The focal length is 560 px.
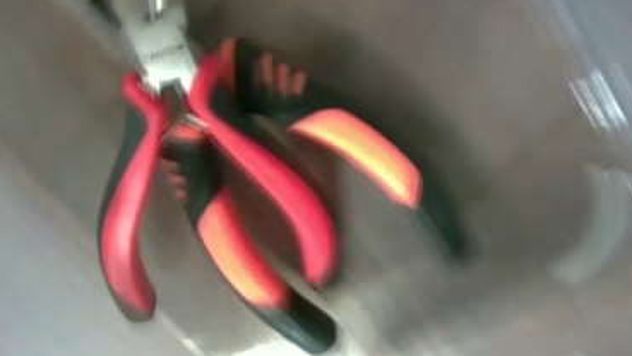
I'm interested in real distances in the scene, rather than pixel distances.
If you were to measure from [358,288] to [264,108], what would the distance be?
7.4 cm

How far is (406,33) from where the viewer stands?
0.518 feet

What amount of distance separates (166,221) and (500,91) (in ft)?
0.367

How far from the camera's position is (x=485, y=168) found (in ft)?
0.559

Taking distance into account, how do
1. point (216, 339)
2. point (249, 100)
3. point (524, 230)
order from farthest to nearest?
1. point (216, 339)
2. point (524, 230)
3. point (249, 100)

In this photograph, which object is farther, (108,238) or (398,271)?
(398,271)

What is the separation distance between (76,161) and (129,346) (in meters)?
0.077

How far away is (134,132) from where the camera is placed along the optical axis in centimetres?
14.8

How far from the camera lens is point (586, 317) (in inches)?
7.35

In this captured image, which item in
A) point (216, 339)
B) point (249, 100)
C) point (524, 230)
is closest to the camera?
point (249, 100)

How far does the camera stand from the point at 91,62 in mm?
167

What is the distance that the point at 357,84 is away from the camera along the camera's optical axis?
16.4 cm

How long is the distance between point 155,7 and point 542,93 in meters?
0.109

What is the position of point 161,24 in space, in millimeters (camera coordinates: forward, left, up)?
(149, 42, 41)

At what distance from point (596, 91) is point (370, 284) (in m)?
0.088

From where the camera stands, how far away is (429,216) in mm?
164

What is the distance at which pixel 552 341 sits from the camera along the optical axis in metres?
0.191

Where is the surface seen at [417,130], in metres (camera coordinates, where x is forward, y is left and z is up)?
(0.167, -0.029, 0.014)

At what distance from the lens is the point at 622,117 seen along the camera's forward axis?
0.162 meters

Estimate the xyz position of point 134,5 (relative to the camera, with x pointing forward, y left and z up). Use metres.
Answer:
(0.151, 0.050, 0.047)

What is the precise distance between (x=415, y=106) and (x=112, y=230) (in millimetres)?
94

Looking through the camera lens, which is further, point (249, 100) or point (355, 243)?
point (355, 243)
